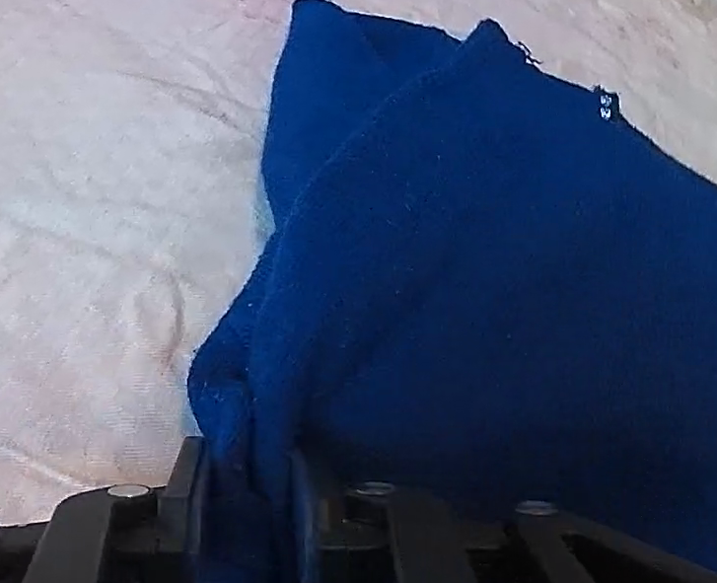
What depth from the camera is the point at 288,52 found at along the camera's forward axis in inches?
9.70

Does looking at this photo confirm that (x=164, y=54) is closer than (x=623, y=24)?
Yes

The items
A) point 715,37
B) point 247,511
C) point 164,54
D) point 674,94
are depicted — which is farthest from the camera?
point 715,37

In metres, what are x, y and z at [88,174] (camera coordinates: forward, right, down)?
(0.195, -0.075, -0.033)

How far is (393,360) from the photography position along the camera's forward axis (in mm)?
175

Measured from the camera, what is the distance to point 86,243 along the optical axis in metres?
0.182

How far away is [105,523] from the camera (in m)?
0.087

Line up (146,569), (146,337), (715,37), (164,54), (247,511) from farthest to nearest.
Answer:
(715,37) > (164,54) > (146,337) > (247,511) > (146,569)

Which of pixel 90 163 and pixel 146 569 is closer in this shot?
pixel 146 569

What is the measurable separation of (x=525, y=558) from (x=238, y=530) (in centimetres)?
6.5

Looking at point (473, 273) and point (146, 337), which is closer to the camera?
point (146, 337)

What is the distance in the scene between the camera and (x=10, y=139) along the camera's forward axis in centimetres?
19.2

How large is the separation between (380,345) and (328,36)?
0.427 feet

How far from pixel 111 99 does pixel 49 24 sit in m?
0.045

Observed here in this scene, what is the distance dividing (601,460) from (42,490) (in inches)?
5.27

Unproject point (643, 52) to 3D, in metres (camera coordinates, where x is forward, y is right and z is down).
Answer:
(0.415, 0.179, -0.144)

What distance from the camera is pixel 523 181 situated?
0.752ft

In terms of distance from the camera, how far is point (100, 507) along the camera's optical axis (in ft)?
0.301

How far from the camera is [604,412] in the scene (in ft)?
0.614

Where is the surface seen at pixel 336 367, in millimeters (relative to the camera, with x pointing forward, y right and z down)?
(167, -5, 17)

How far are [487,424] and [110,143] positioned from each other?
13.2 centimetres

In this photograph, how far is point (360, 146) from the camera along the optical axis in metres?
0.211

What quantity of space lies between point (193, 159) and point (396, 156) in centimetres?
6.1
